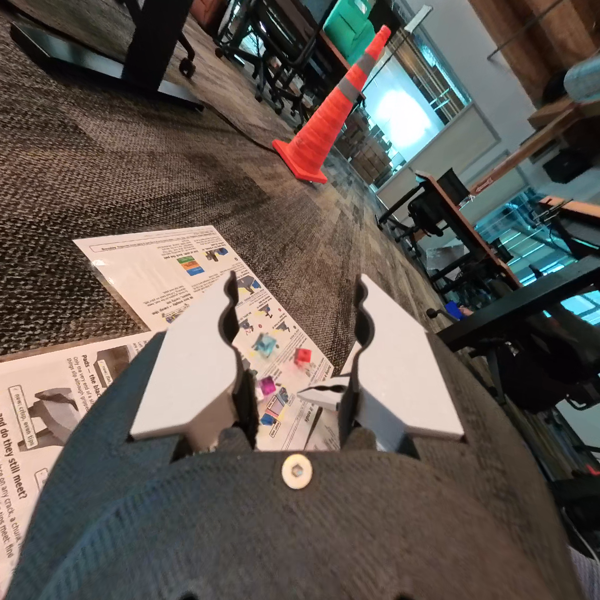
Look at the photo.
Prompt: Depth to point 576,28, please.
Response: about 341.8 cm

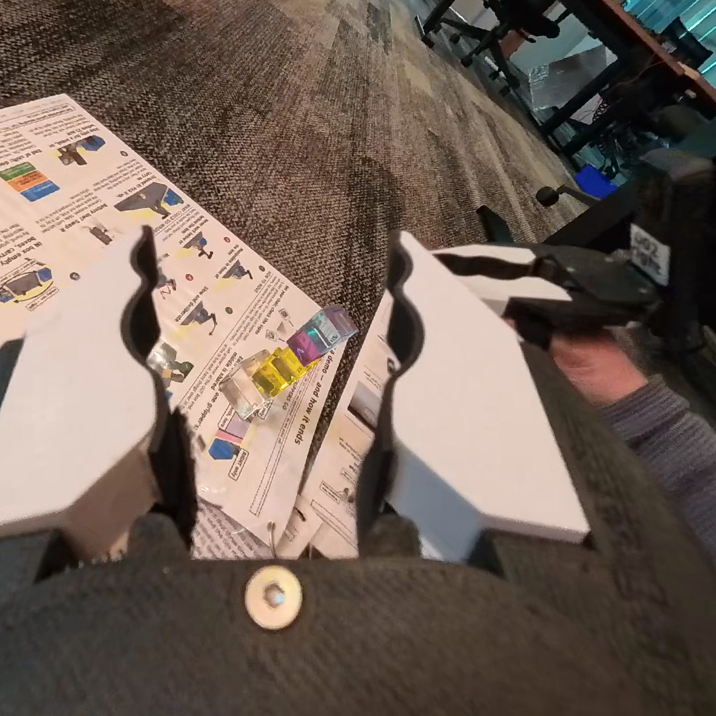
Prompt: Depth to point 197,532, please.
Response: about 33.5 cm

